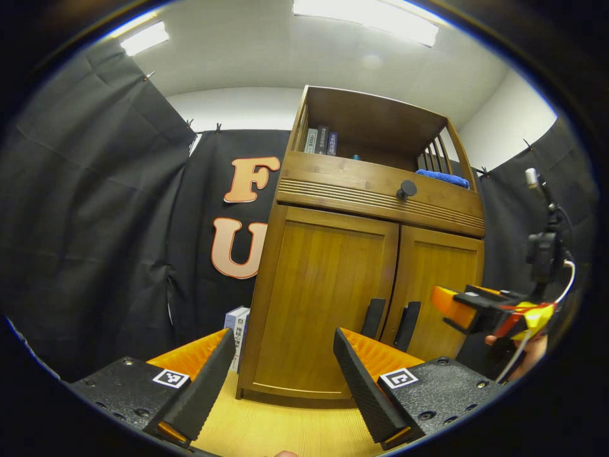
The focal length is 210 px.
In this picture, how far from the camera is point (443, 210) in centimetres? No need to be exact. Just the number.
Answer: 42
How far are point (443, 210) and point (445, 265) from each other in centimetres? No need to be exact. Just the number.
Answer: 15
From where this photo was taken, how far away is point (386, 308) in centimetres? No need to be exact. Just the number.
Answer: 38
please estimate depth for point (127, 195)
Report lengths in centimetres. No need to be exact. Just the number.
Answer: 62
